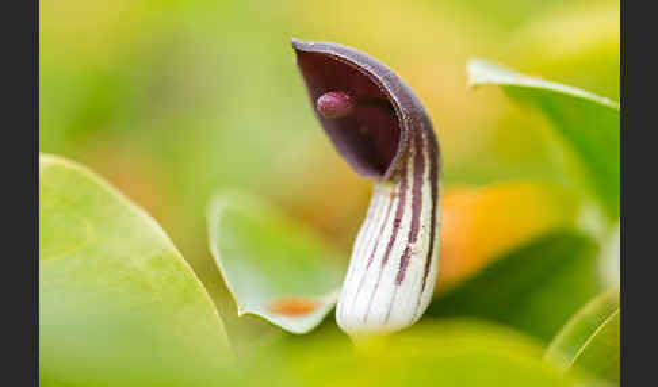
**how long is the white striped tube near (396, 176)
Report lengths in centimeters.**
3.7 cm

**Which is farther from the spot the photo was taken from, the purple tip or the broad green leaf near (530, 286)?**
The broad green leaf

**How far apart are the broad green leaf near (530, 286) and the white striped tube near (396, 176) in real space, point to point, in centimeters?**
4.4 cm

